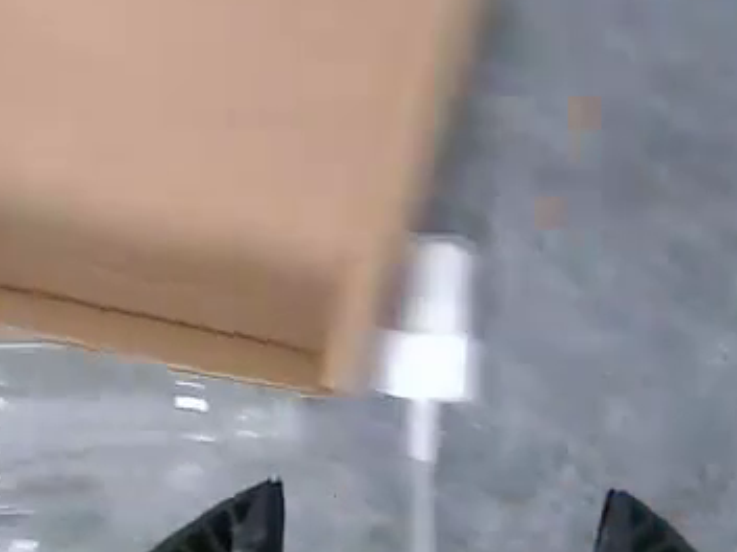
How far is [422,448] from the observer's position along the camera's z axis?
0.26 m

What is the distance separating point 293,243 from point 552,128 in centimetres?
7.5

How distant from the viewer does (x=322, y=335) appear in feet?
0.85

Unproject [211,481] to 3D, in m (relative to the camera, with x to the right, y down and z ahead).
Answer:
(-0.043, 0.056, 0.255)

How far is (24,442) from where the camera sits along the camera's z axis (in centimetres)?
25.2

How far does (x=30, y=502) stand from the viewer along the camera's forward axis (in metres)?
0.25

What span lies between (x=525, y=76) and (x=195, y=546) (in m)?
0.17

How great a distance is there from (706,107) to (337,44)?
0.10 m

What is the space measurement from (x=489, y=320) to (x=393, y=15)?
84 mm

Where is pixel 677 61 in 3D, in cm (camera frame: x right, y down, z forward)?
(8.1, -5.6, 25.3)

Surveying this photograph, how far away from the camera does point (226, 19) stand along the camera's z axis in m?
0.26

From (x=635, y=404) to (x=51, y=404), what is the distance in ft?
0.52

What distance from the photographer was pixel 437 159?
252 mm

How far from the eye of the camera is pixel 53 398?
0.25m

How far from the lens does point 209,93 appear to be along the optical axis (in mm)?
256

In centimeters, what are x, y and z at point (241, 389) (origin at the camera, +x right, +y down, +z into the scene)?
(-3.5, 3.1, 25.4)

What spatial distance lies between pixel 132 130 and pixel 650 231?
0.462 feet

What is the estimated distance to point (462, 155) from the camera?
252mm
